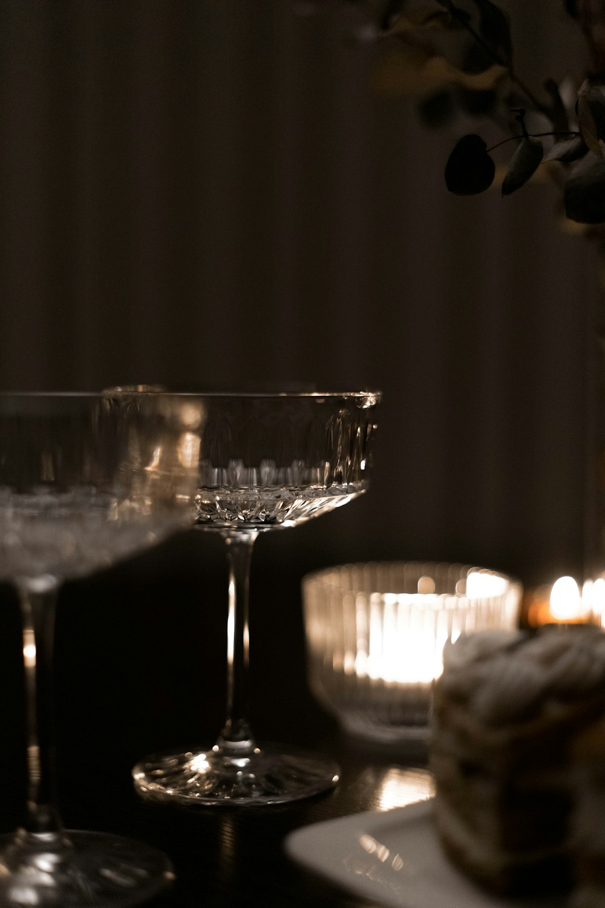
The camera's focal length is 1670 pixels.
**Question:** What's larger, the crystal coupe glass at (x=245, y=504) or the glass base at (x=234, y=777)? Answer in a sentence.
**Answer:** If the crystal coupe glass at (x=245, y=504) and the glass base at (x=234, y=777) were placed side by side, the bigger would be the crystal coupe glass.

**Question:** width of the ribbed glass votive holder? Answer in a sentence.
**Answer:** A gripper closing on the ribbed glass votive holder needs an opening of about 89 mm.

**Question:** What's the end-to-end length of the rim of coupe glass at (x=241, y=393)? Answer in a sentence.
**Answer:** Lengthwise, the rim of coupe glass at (x=241, y=393) comes in at around 103 mm.

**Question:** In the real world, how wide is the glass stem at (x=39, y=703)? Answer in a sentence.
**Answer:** A gripper closing on the glass stem at (x=39, y=703) needs an opening of about 9 mm.

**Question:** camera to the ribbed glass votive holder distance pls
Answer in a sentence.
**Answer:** In camera coordinates, the ribbed glass votive holder has a depth of 679 mm.

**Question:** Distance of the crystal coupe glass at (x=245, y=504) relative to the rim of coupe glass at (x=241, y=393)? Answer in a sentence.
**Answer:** Measured point to point, the rim of coupe glass at (x=241, y=393) and the crystal coupe glass at (x=245, y=504) are 43 mm apart.

